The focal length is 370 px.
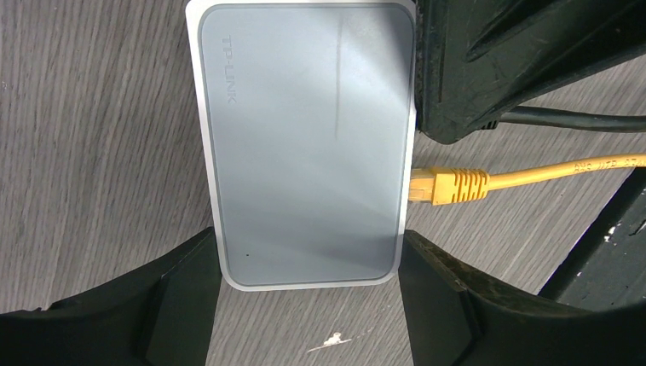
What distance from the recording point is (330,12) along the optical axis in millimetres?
106

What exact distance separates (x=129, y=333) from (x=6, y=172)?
0.10 meters

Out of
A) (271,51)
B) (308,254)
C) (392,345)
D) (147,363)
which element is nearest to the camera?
(147,363)

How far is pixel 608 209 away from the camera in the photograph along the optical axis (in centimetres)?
19.1

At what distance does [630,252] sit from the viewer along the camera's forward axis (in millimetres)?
202

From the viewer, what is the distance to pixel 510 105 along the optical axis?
0.11 meters

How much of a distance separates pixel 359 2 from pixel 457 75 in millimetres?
35

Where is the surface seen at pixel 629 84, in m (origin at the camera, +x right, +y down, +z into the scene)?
(0.133, -0.043, 0.162)

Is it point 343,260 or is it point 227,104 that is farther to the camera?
point 343,260

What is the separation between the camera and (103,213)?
143 mm

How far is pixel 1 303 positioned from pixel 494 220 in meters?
0.22

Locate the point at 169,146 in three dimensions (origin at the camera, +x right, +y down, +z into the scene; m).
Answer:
(-0.058, -0.014, 0.138)

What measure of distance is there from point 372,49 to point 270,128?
0.128 feet

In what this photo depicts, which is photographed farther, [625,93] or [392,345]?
[392,345]

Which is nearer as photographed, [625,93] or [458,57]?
[458,57]

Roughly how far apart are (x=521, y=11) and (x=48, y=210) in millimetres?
170

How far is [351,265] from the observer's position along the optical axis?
141 mm

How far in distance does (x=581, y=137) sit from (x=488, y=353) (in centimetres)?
14.1

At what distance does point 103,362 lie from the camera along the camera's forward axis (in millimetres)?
63

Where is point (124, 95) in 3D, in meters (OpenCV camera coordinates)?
(-0.070, -0.031, 0.128)

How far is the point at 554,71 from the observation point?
10.0 cm

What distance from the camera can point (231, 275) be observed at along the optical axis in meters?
0.14

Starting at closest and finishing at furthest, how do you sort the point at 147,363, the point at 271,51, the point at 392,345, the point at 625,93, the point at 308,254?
1. the point at 147,363
2. the point at 271,51
3. the point at 308,254
4. the point at 625,93
5. the point at 392,345
